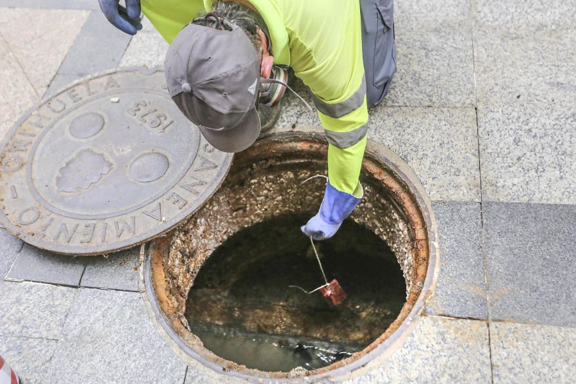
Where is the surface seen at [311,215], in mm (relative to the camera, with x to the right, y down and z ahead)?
(177, 172, 3769)

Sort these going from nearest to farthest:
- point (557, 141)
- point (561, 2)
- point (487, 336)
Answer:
point (487, 336), point (557, 141), point (561, 2)

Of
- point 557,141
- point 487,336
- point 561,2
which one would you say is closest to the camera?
point 487,336

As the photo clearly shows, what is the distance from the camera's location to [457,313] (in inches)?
95.3

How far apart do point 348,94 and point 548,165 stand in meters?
1.30

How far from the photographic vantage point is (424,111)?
3.15 m

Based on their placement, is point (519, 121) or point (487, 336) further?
point (519, 121)

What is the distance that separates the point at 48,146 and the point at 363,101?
2.04 meters

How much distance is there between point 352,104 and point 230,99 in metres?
0.66

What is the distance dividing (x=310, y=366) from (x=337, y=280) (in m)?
0.70

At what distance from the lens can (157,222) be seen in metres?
2.80

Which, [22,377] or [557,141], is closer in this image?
[22,377]

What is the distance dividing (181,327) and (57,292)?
0.71 meters

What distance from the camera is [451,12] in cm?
367

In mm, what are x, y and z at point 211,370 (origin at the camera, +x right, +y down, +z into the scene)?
(-365, 855, 2420)

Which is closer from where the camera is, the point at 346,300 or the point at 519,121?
the point at 519,121

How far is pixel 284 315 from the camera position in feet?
13.1

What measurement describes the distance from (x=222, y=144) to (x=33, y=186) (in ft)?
4.73

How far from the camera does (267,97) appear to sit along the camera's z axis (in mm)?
2478

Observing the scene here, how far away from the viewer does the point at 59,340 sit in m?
2.55

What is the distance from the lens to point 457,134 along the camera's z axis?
3.01 meters

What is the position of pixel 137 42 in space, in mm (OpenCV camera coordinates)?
(-1138, -1129, 3810)

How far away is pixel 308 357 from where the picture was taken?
372 cm
